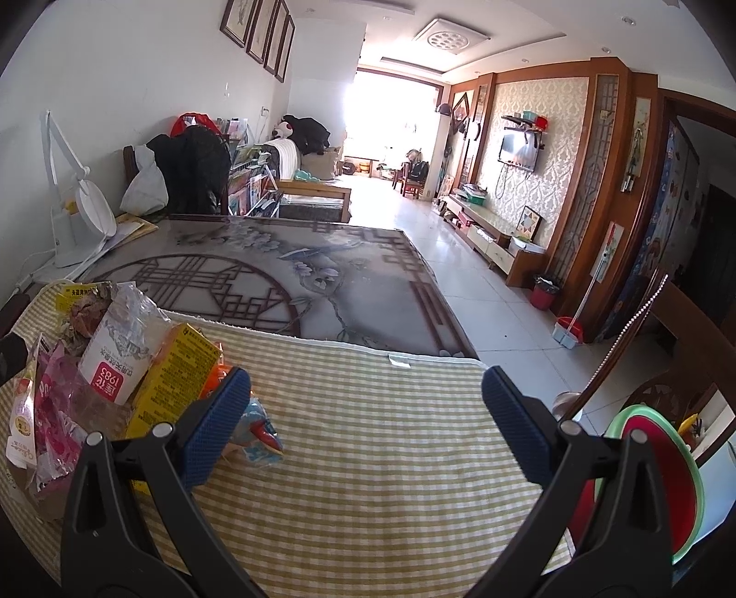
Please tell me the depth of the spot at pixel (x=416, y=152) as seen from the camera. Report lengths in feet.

Roughly 15.4 ft

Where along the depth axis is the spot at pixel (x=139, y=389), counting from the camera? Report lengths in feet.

Roughly 0.5 ft

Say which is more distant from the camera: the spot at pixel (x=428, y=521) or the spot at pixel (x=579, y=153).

The spot at pixel (x=579, y=153)

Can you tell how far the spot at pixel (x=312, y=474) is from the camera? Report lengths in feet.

Roughly 0.6 ft

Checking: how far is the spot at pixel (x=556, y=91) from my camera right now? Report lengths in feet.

Roughly 6.2 ft

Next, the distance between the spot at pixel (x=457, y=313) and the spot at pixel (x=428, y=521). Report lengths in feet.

Roughly 5.9 ft

